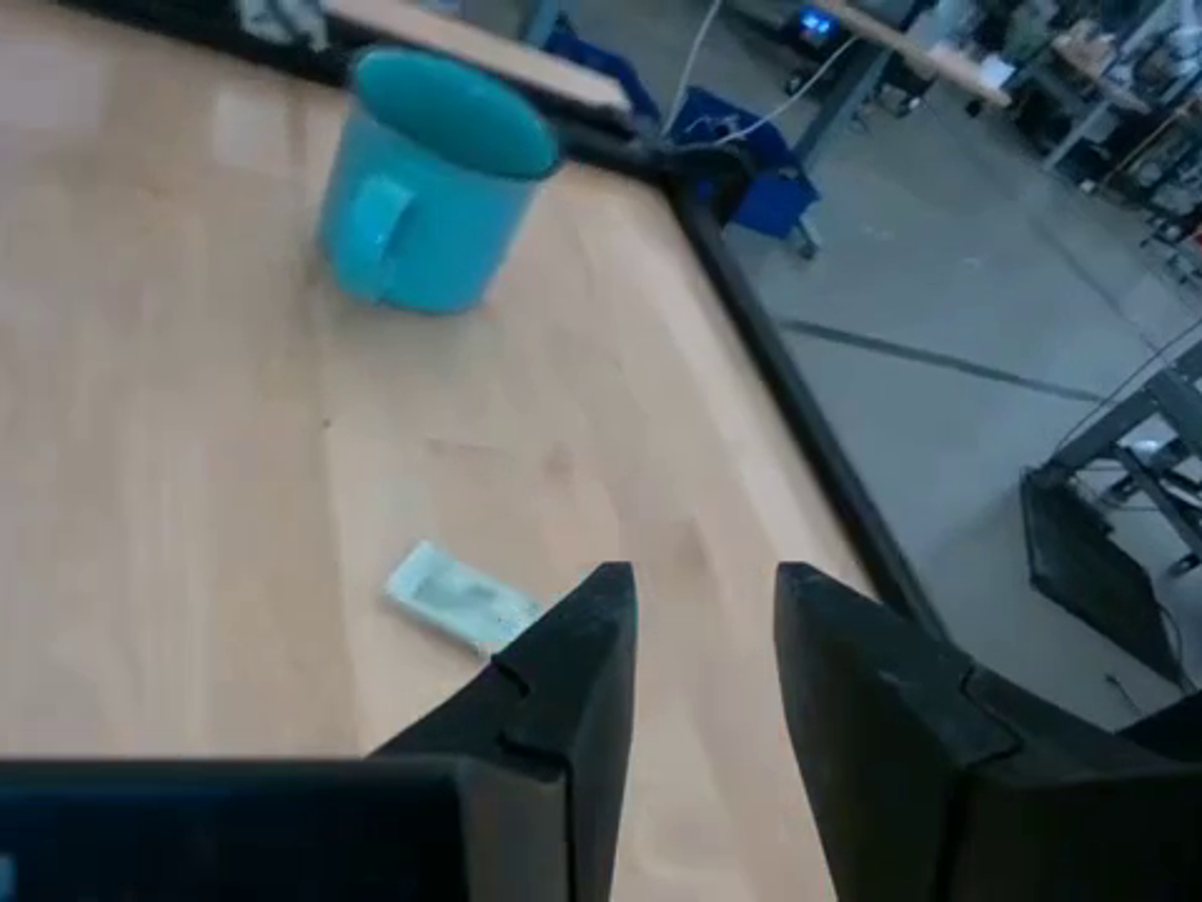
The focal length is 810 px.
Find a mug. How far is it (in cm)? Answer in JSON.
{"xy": [464, 179], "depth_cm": 37.0}
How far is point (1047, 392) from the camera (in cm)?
334.3
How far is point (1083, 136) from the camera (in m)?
5.232
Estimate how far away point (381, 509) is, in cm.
34.3
